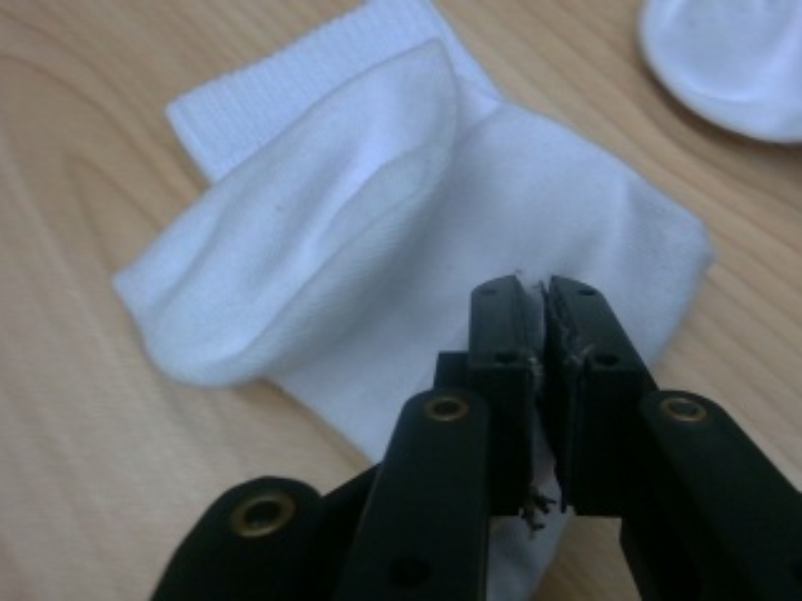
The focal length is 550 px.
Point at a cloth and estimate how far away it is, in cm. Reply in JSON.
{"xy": [402, 191], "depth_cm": 10.1}
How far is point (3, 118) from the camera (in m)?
0.129
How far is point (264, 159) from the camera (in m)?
0.113
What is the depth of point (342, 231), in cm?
11.3
